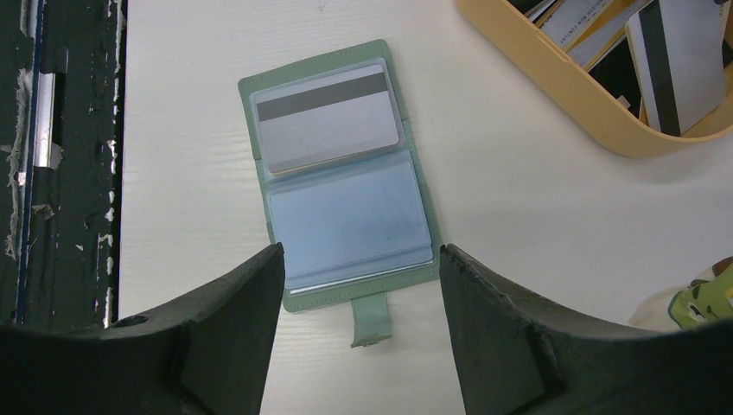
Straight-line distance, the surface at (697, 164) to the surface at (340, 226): 22.4 cm.
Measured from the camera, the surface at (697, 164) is 22.8 cm away.
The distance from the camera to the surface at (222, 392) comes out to 8.4 cm.
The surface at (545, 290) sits 22.5 cm from the camera.
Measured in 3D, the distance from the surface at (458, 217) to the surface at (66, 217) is 26.2 cm.
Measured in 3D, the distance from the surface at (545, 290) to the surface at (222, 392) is 20.0 cm.
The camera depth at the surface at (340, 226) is 23.1 cm.
